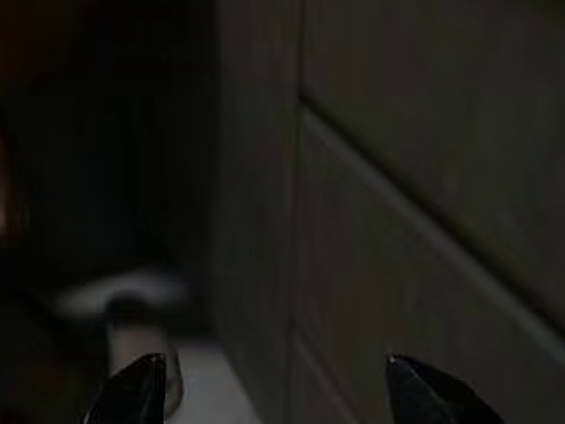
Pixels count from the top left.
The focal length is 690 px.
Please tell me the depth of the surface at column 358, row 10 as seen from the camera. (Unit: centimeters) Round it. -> roughly 45 centimeters
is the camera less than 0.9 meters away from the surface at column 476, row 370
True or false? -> true
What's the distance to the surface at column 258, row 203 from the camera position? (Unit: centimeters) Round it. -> roughly 70 centimeters
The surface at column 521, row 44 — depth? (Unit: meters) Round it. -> roughly 0.33 meters
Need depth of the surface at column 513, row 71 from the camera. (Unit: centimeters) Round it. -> roughly 34 centimeters
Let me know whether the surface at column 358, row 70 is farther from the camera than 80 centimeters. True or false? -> false
